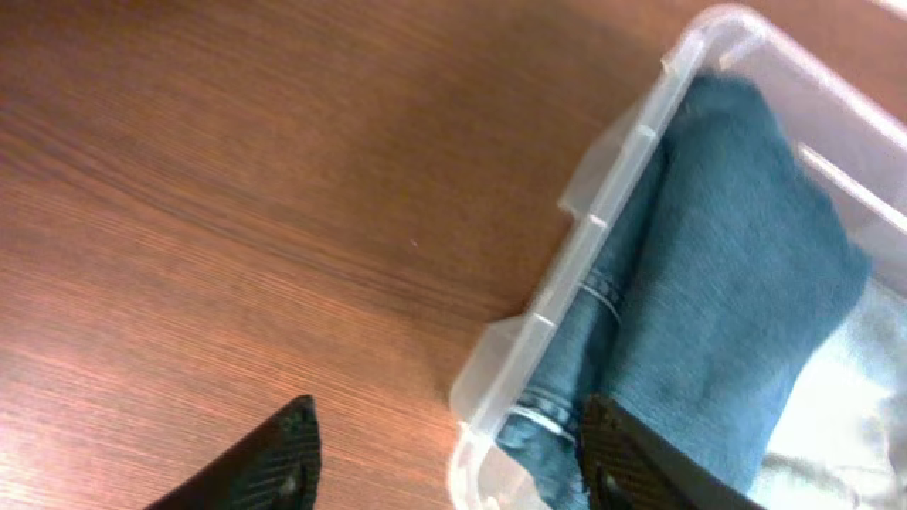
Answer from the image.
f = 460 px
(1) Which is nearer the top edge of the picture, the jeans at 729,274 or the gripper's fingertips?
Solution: the jeans at 729,274
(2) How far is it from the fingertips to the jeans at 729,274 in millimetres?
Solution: 211 mm
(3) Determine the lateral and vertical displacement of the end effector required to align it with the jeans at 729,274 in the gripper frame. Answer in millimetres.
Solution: 147 mm right, 44 mm down
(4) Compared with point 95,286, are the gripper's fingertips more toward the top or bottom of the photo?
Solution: bottom
